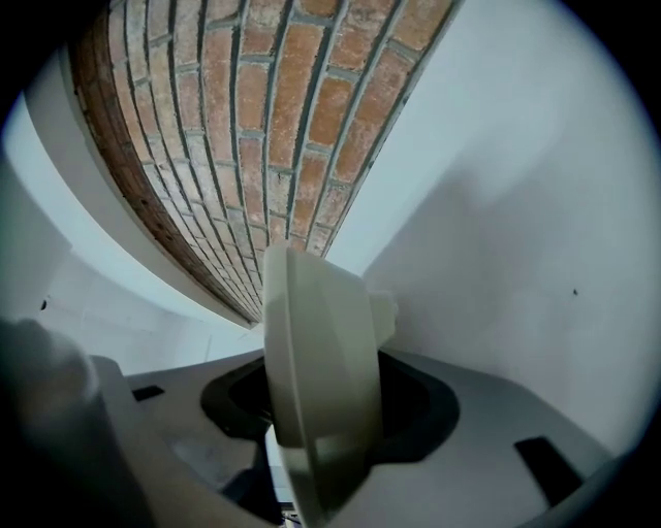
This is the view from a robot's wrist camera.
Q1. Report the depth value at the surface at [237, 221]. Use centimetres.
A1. 37.7 centimetres

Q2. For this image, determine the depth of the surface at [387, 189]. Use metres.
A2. 0.187 metres

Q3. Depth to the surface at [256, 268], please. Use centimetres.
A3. 61.9 centimetres

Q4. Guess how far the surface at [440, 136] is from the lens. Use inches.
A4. 3.9 inches

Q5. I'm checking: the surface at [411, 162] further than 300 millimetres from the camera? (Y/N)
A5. N

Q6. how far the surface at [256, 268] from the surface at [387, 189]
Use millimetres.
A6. 591 millimetres

